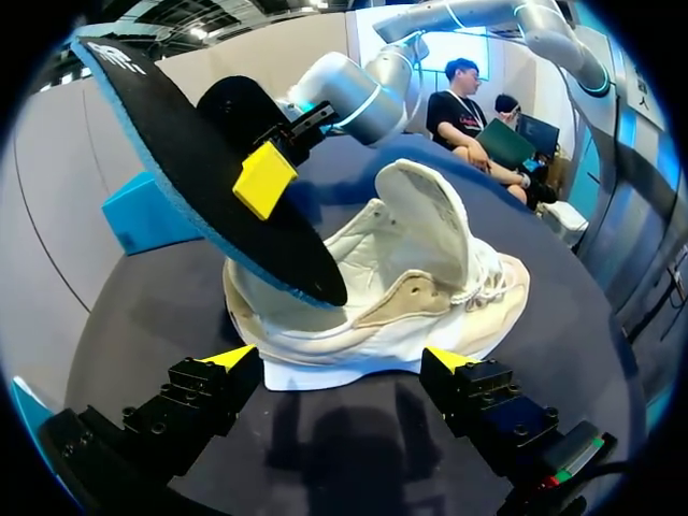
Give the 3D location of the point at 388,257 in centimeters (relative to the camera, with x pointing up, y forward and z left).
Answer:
(0.5, 18.1, -3.8)

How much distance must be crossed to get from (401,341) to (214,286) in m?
0.253

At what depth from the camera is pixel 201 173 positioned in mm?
72

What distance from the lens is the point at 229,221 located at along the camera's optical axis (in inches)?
2.99

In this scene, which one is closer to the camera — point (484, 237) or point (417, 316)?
point (417, 316)

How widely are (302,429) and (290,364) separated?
6.3 centimetres

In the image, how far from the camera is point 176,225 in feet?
1.098

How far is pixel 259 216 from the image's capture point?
0.317 ft

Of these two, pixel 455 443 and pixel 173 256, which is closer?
pixel 455 443

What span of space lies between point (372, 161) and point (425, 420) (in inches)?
23.60

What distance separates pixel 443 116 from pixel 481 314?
1346 millimetres

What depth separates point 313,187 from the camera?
469mm

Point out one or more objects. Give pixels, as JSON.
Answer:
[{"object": "shoe", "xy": [388, 291]}]

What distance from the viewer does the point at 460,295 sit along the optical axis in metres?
0.125

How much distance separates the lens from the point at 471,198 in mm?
413

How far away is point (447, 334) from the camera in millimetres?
147

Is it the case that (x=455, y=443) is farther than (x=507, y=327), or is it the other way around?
(x=507, y=327)

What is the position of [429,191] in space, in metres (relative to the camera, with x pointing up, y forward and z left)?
(0.039, 0.115, -0.048)
